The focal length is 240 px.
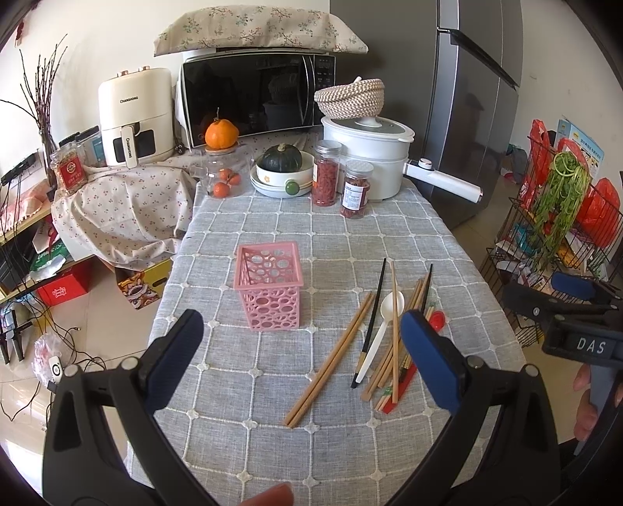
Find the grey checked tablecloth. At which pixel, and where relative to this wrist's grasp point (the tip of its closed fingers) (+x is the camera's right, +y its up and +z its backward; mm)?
[311, 241], offset (21, 41, -328)

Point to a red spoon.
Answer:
(435,320)

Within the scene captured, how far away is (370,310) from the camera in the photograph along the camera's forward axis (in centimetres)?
34.0

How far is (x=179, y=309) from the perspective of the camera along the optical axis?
33.2 cm

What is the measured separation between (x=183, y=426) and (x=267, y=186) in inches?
19.46

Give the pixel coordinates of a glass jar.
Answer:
[223,181]

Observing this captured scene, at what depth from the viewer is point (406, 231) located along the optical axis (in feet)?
1.591

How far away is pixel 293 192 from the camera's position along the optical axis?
49.9cm

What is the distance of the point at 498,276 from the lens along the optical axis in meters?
0.507

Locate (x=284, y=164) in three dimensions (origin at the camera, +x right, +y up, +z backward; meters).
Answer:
(-0.038, 0.187, -0.536)

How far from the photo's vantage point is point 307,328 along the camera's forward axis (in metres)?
0.319

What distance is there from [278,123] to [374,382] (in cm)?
67.0

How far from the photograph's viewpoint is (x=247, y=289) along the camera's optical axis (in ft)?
0.810

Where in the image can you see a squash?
[281, 158]

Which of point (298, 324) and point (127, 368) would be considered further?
point (298, 324)

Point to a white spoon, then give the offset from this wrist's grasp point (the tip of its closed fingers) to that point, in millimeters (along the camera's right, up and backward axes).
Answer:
(386, 315), offset (124, -68, -191)

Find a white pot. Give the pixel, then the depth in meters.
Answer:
(368, 155), 0.476 meters

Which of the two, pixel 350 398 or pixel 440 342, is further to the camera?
pixel 350 398

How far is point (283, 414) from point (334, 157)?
46.2 centimetres

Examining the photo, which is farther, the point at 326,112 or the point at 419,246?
the point at 326,112

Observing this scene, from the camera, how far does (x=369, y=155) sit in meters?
0.476

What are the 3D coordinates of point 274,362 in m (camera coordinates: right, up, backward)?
(-0.033, -0.150, -0.279)

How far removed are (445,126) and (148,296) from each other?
1.050 meters
